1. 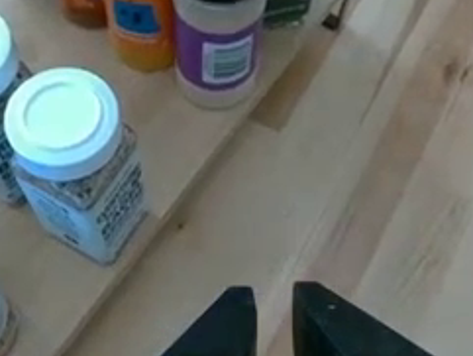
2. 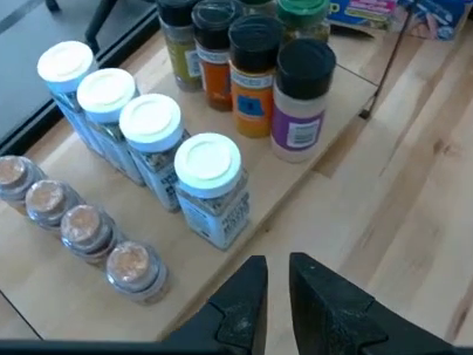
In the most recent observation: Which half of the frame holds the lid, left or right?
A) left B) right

A) left

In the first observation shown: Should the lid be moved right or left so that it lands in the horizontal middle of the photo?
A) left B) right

B) right

